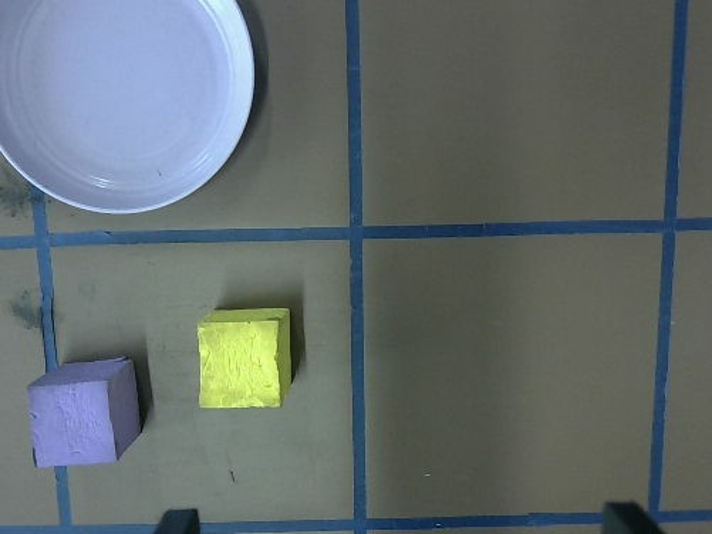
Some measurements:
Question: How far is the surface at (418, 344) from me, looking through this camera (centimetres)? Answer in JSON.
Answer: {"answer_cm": 51.7}

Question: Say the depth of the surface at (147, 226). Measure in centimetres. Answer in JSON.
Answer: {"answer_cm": 50.3}

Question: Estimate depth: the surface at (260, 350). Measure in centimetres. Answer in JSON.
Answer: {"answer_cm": 45.6}

